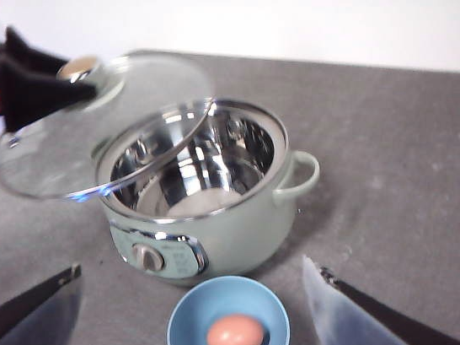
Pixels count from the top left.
**Suppose the egg at (236,336) is centered in the frame; which way should the camera turn to center the lid instead, left or right?
a. right
b. left**
b.

**From the camera's view, which way, left or right, would the gripper need to slide to meet the lid?
a. left
b. right**
a.

